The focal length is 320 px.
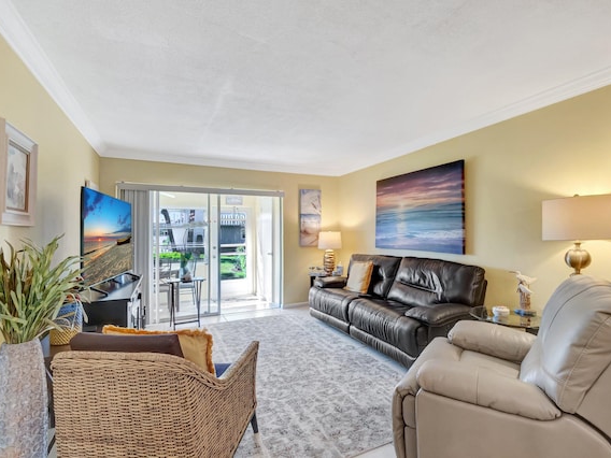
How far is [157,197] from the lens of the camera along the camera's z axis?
4.98m

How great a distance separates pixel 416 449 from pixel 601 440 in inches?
29.7

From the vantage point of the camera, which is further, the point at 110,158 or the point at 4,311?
the point at 110,158

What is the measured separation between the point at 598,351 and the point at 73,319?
2.83 m

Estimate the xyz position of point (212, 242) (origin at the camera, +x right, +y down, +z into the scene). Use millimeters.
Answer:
(-1525, 221, 5355)

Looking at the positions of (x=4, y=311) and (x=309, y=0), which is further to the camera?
(x=309, y=0)

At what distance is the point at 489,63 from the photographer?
87.0 inches

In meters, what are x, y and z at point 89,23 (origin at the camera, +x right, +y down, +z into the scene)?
(-1.20, -1.15, 1.83)

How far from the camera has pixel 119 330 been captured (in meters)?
1.54

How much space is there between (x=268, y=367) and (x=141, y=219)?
296cm

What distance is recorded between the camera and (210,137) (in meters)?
3.96

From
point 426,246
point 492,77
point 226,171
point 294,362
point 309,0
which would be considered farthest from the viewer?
point 226,171

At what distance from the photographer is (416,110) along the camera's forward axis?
3087 mm

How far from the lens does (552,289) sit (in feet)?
8.84

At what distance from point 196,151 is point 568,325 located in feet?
14.7

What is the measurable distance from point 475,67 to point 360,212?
131 inches

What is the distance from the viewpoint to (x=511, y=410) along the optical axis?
131cm

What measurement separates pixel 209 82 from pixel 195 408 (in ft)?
7.41

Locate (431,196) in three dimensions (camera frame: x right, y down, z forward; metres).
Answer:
(1.56, -0.40, 3.91)

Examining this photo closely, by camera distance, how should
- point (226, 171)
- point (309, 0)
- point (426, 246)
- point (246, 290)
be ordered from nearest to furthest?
point (309, 0), point (426, 246), point (226, 171), point (246, 290)

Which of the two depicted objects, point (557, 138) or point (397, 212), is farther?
point (397, 212)

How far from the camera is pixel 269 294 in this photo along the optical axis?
19.8 feet

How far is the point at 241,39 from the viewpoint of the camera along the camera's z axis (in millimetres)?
1961
